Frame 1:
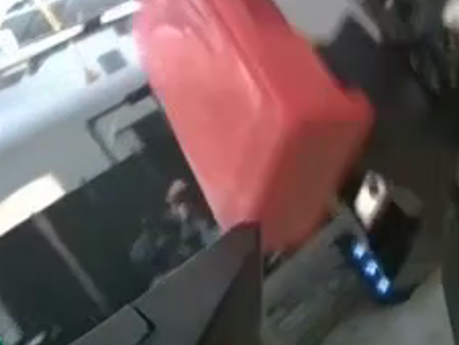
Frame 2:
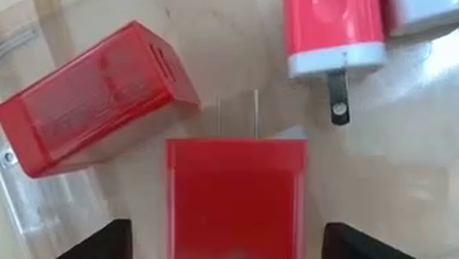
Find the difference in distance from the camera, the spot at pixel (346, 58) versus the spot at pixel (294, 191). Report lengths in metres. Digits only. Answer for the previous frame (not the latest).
0.062
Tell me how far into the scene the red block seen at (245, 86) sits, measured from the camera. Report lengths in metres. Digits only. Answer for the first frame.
0.110
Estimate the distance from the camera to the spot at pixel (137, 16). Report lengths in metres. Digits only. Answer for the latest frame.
0.185
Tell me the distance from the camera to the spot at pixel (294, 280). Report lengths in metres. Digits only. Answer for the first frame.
4.135
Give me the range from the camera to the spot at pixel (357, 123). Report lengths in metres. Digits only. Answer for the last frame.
0.173
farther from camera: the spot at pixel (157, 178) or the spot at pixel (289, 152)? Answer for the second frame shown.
spot at pixel (157, 178)
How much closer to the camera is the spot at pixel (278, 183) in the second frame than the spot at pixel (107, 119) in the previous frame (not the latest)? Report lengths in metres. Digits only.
4.095
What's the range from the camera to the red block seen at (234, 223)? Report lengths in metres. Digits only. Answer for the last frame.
0.141
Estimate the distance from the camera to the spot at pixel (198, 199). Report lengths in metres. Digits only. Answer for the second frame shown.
0.143
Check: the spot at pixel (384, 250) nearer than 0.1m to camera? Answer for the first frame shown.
No
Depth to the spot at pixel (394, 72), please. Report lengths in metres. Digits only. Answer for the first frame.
0.177
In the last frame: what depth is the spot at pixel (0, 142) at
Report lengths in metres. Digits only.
0.195
